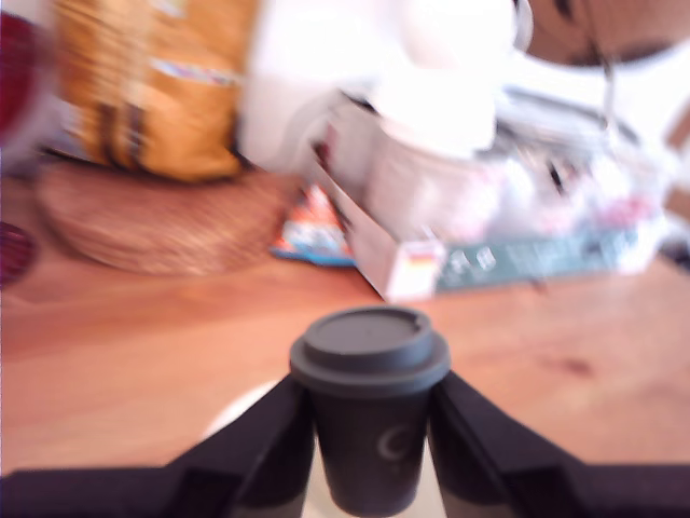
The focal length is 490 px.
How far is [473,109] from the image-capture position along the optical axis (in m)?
0.319

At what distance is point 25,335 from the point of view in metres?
0.248

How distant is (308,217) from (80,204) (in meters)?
0.151

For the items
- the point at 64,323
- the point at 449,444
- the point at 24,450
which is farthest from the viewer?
the point at 64,323

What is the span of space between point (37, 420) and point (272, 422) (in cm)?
17.4

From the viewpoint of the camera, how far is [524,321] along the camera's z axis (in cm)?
29.1

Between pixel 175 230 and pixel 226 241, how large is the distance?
35 millimetres

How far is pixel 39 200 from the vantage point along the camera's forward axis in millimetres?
329

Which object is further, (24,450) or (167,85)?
(167,85)

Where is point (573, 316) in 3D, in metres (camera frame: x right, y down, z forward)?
(0.136, 0.036, 0.299)

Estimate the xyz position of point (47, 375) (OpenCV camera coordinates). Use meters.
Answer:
(-0.142, 0.056, 0.232)

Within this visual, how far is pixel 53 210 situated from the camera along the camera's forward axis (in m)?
0.315

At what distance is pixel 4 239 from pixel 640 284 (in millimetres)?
410

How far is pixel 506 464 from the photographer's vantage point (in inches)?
3.07

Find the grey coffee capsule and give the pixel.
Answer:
[369,433]

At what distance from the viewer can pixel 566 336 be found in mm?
285

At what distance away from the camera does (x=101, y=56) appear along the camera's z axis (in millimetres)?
316
